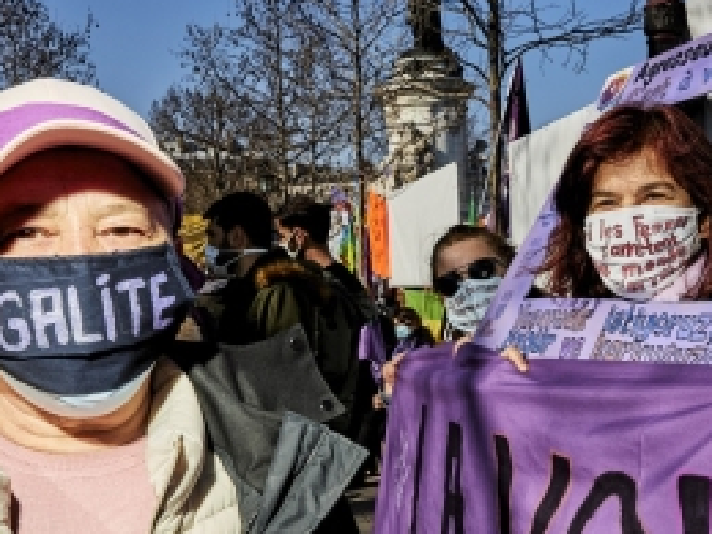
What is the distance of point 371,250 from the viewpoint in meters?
21.2

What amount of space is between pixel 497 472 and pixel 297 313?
2.78m

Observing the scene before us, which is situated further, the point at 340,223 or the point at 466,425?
the point at 340,223

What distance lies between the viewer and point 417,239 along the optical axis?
16060mm

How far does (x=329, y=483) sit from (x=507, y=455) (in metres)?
0.84

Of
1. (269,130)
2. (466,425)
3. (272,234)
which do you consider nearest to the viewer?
(466,425)

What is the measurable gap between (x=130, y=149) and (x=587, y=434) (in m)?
1.01

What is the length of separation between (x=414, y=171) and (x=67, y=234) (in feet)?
62.7

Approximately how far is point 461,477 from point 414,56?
1800 centimetres

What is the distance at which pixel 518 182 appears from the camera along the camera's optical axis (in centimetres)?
781

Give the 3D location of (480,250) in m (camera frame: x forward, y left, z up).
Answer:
(5.51, -0.62, 0.08)

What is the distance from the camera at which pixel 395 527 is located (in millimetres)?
3049

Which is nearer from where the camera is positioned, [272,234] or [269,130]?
[272,234]

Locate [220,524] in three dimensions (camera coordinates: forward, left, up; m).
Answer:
(1.53, 0.19, -0.36)

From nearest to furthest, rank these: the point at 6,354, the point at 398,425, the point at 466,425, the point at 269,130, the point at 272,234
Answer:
the point at 6,354
the point at 466,425
the point at 398,425
the point at 272,234
the point at 269,130

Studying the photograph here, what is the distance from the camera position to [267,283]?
17.1ft

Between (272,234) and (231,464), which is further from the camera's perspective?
(272,234)

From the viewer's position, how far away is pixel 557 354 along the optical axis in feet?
8.47

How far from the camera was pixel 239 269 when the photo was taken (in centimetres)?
580

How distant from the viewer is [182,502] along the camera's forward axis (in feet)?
4.89

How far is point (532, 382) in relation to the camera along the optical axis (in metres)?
2.34

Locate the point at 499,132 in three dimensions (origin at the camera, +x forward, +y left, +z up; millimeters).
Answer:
(9640, -1245, 1146)

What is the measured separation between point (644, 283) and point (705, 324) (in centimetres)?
30
